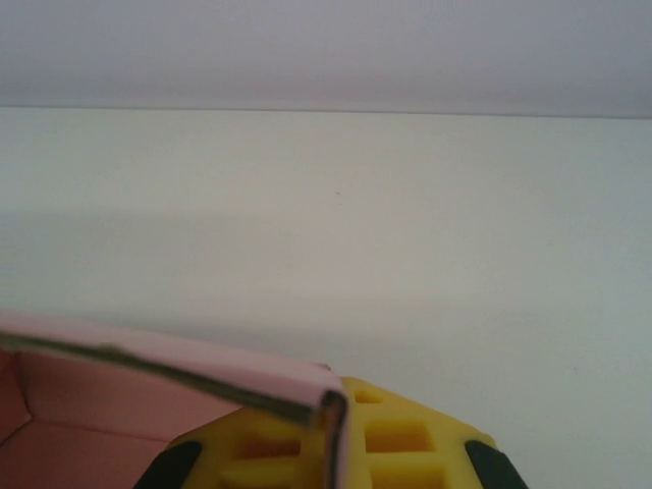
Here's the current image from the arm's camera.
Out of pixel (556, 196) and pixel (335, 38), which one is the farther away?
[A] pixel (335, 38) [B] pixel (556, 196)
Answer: [A] pixel (335, 38)
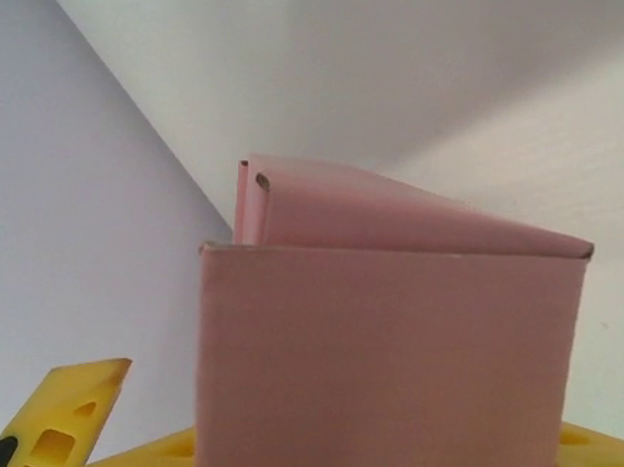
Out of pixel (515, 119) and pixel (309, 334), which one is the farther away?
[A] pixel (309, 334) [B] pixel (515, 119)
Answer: [B] pixel (515, 119)
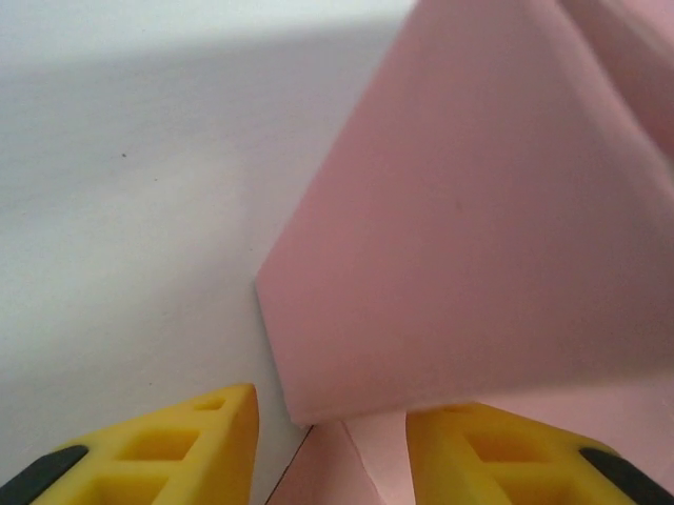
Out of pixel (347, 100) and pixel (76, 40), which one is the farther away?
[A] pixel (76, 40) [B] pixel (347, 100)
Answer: [B] pixel (347, 100)
